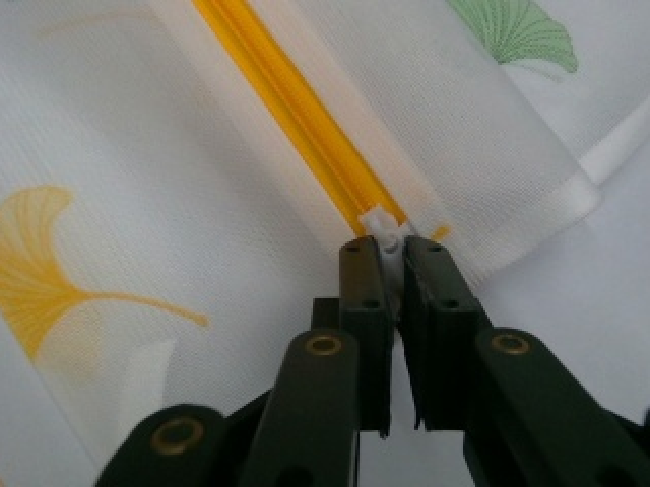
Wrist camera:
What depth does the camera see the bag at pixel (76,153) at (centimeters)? 12.4 centimeters.
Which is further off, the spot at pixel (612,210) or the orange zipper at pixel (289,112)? The spot at pixel (612,210).
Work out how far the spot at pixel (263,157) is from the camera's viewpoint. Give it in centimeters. 11.3 centimeters.
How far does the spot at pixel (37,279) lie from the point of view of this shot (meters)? 0.118 meters.
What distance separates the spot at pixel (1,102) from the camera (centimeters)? 12.4 centimeters.
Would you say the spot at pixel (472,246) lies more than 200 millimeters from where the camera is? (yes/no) No.
